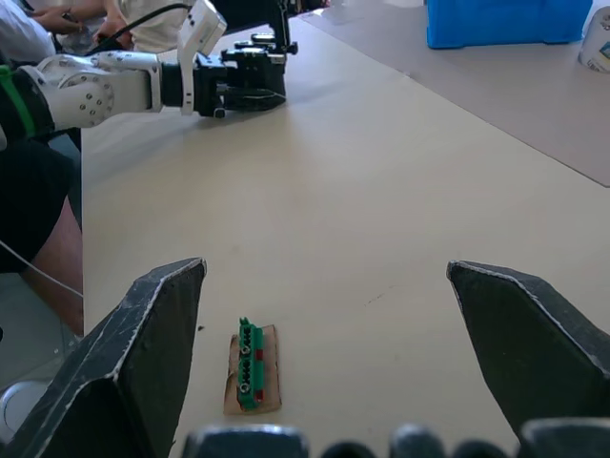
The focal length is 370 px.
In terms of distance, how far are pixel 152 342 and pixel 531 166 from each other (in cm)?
31.2

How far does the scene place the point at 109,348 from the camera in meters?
0.060

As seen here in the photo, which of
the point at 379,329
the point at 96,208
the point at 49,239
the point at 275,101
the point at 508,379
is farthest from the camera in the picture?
the point at 49,239

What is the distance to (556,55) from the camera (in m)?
0.434

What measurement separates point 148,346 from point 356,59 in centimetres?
52.2

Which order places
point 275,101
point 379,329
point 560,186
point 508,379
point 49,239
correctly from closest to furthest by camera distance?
1. point 508,379
2. point 379,329
3. point 560,186
4. point 275,101
5. point 49,239

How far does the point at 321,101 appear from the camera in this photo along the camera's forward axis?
43.2 centimetres

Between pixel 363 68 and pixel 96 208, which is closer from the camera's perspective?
pixel 96 208

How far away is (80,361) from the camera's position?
0.059 metres

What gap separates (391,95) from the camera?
419 millimetres

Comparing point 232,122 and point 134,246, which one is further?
point 232,122

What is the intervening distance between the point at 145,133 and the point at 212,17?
0.153m

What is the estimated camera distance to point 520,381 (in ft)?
0.241

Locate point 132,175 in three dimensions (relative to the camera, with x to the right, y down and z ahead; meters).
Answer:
(-0.178, -0.051, 0.375)

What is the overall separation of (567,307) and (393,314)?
15.5cm

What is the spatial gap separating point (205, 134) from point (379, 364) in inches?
12.54

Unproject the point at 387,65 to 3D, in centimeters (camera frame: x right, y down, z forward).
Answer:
(10.5, -20.9, 48.3)

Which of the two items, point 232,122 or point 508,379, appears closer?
point 508,379

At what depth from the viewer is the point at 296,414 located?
0.184 metres

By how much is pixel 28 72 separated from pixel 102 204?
0.129 meters

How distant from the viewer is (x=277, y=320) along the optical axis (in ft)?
0.746

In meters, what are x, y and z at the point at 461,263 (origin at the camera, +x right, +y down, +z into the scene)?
(0.040, 0.010, 0.097)

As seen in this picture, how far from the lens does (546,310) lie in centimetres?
6.7
